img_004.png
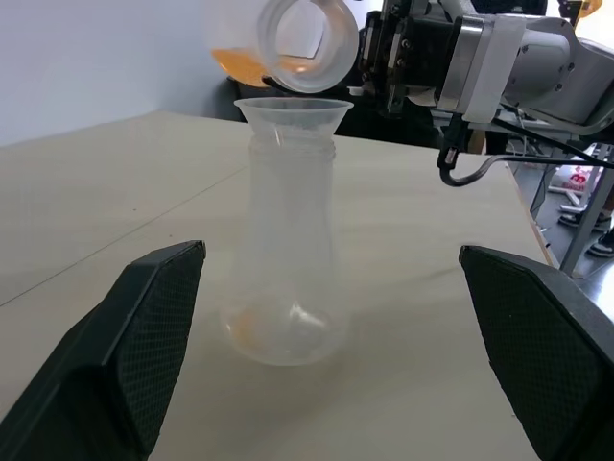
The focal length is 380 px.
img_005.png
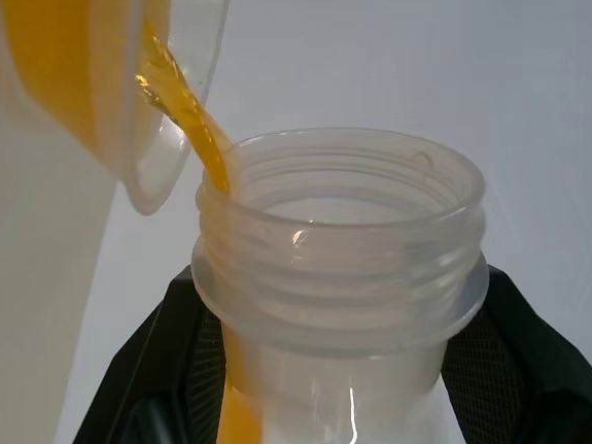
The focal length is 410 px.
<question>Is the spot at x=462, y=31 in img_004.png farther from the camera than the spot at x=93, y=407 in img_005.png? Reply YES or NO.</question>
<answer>YES</answer>
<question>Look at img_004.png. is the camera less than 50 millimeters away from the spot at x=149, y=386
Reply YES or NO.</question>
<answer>NO</answer>
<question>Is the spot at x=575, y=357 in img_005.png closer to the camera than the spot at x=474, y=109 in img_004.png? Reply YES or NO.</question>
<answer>YES</answer>
